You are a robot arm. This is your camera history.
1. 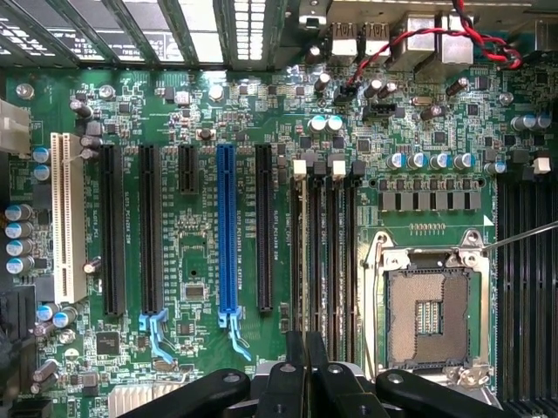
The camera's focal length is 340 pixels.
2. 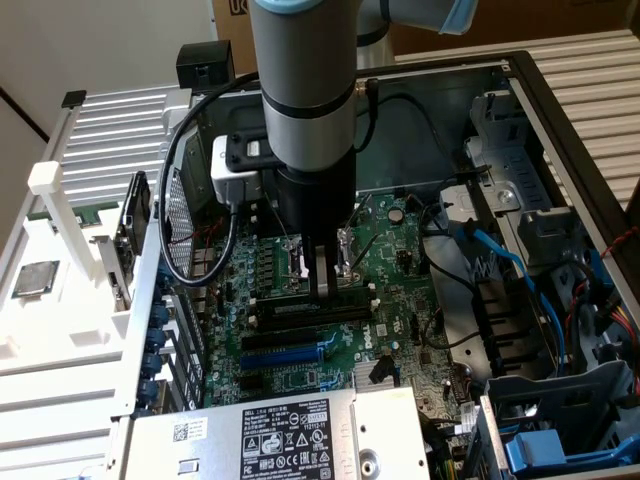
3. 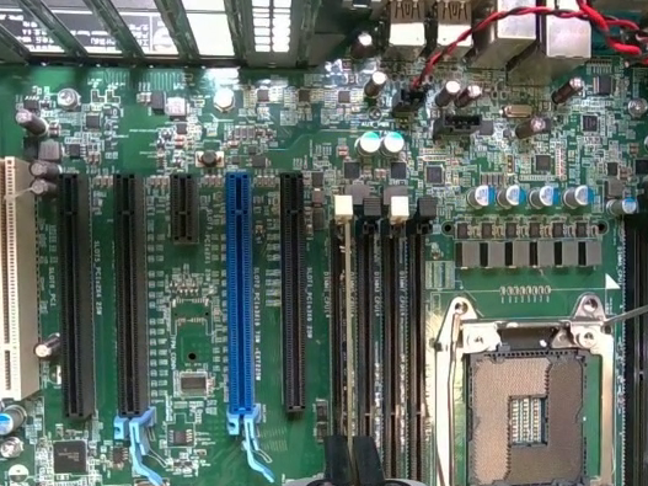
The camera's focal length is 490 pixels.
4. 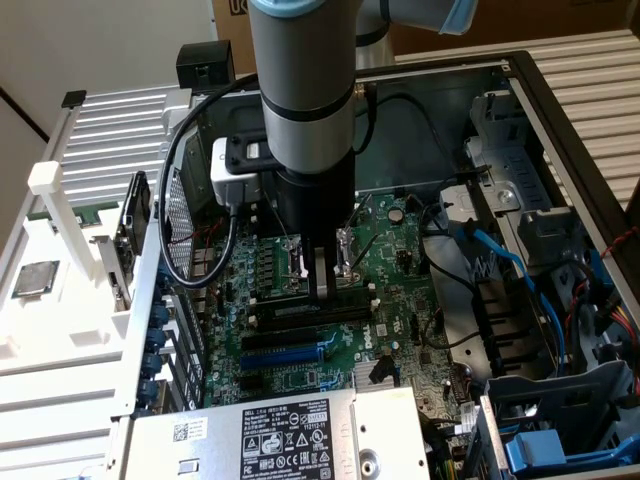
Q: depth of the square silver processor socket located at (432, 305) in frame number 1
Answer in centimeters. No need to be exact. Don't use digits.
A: twenty centimetres
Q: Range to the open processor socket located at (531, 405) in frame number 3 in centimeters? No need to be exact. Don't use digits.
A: twenty centimetres
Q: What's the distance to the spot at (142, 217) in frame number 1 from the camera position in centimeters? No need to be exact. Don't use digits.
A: nineteen centimetres
